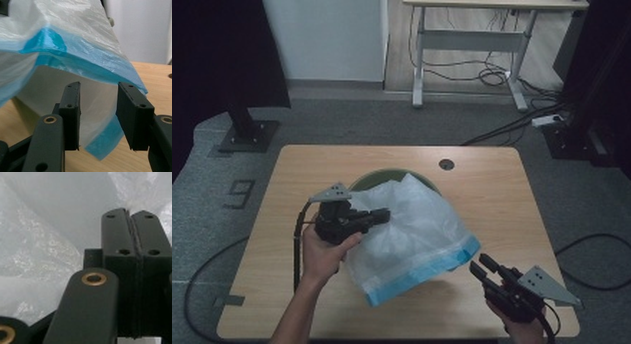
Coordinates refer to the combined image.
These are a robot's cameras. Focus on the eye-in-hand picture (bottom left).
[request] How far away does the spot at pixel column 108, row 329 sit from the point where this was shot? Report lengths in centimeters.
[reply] 5.9
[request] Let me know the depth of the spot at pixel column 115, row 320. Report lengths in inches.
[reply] 2.5
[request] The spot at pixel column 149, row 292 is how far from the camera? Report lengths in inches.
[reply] 3.3
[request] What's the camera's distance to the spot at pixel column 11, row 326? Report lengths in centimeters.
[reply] 6.3
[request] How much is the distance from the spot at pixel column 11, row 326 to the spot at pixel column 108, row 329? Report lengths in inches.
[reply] 0.8
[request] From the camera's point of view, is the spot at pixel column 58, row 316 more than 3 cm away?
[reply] yep
